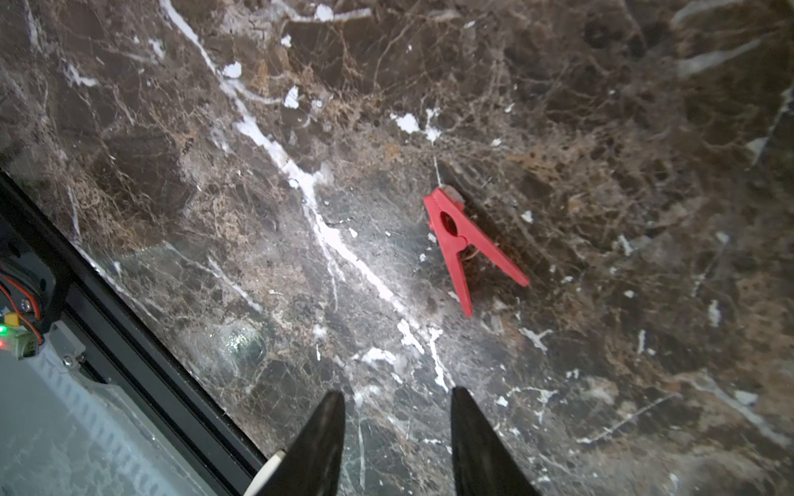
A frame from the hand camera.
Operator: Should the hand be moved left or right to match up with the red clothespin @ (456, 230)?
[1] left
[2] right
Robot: 2
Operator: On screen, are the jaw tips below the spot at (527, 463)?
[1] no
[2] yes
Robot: 1
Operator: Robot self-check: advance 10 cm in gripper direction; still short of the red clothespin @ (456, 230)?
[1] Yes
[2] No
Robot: 2
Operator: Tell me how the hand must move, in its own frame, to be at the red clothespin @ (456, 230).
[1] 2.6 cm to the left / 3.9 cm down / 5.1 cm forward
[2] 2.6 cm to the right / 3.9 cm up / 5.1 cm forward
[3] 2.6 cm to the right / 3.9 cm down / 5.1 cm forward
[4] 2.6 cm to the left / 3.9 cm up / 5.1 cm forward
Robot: 2
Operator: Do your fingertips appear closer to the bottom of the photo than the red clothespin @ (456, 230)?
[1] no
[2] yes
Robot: 2
